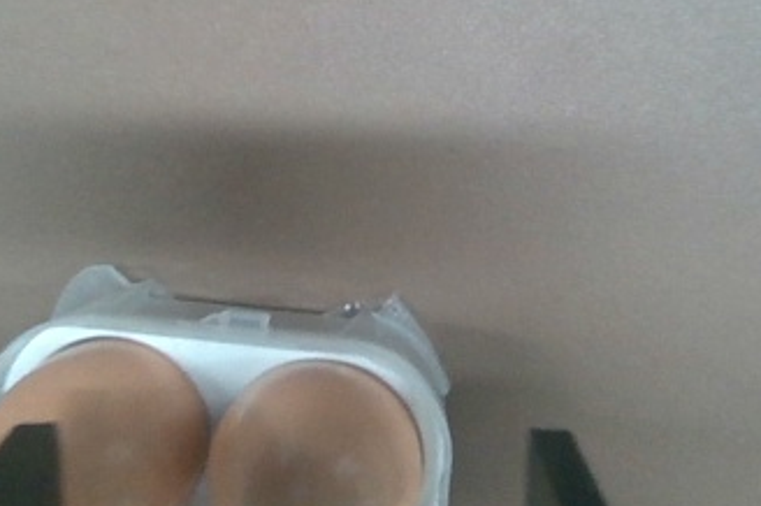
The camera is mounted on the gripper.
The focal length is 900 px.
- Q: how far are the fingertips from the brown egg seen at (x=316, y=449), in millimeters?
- 4 mm
